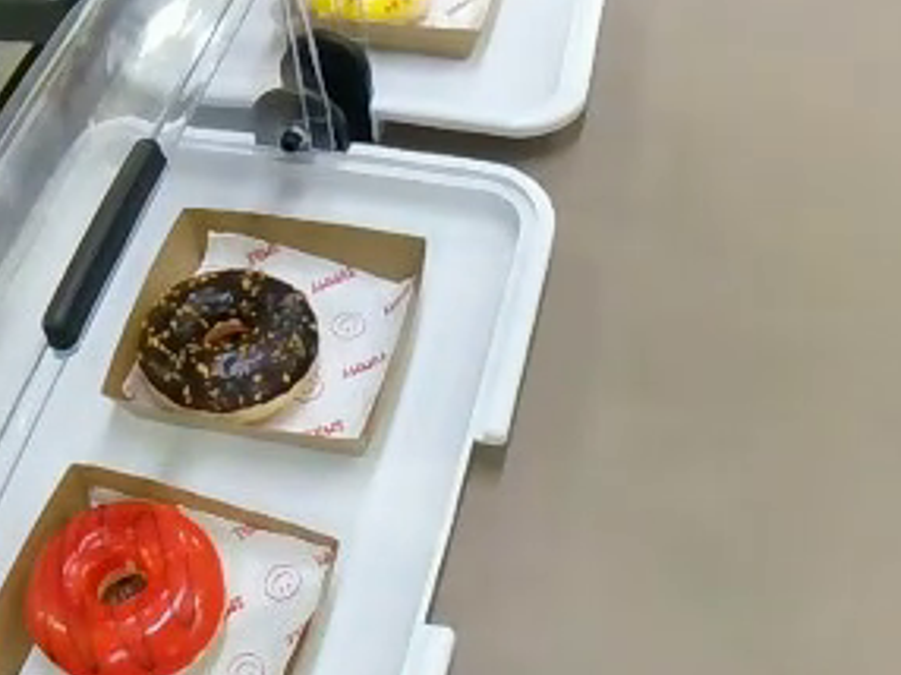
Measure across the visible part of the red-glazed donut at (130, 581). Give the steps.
Real size ≈ 9.1 cm
Edge pixels: (26, 596), (225, 596)
Size in the image = 225 - 26 = 199 px
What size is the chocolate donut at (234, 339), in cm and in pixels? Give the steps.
Real size ≈ 9.1 cm
Edge pixels: (142, 324), (315, 359)
Size in the image = √((315 - 142)² + (359 - 324)²) = 177 px
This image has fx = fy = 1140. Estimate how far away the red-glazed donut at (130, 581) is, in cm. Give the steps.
Depth = focal length × real size / size in the image = 1140 × 9.1 / 199 = 52.1 cm
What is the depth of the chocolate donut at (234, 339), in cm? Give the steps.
Depth = focal length × real size / size in the image = 1140 × 9.1 / 177 = 58.6 cm
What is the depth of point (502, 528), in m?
0.545
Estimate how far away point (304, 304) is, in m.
0.584
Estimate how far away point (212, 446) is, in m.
0.576
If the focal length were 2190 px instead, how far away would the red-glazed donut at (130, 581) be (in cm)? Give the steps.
Depth = focal length × real size / size in the image = 2190 × 9.1 / 199 = 100.1 cm
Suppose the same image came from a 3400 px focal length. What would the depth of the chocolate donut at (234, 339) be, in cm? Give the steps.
Depth = focal length × real size / size in the image = 3400 × 9.1 / 177 = 174.8 cm
